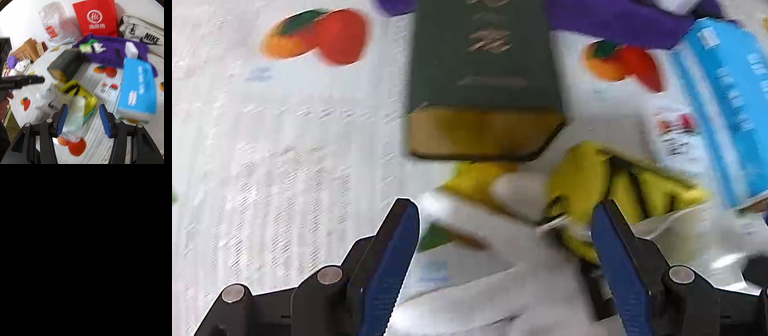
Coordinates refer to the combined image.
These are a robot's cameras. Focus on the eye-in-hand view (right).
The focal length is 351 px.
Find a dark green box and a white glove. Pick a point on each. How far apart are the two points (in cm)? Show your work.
Dark green box: at (479, 57), depth ~ 16.6 cm
White glove: at (540, 325), depth ~ 15.6 cm
Difference in the image plane ~ 13.8 cm
Depth difference = 16.6 - 15.6 = 1.0 cm
Distance = sqrt(difference in the image plane**2 + depth difference**2) = sqrt(13.8**2 + 1.0**2) = 13.8 cm
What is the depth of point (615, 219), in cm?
9.9
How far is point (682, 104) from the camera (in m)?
0.279
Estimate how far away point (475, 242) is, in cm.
18.0
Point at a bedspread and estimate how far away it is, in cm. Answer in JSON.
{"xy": [225, 85], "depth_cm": 18.3}
